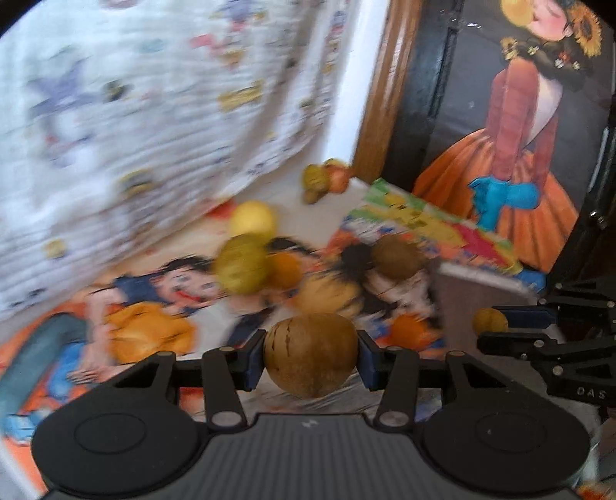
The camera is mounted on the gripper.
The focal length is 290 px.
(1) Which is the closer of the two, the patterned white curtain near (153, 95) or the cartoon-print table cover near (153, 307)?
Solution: patterned white curtain
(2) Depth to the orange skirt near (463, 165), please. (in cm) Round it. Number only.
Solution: 74
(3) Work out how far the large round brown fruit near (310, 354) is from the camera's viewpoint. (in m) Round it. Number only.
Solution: 0.12
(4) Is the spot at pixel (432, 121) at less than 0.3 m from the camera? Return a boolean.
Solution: False
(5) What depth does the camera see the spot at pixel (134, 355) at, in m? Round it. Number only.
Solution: 0.17
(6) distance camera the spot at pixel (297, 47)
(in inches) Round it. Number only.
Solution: 13
